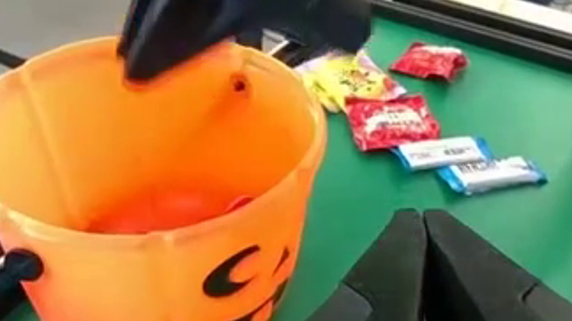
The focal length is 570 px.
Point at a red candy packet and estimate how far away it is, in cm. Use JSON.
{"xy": [392, 122], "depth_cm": 52.2}
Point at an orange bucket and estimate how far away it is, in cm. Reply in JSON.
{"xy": [172, 163], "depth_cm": 39.5}
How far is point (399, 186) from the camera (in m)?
0.471
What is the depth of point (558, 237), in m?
0.443
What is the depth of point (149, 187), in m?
0.398
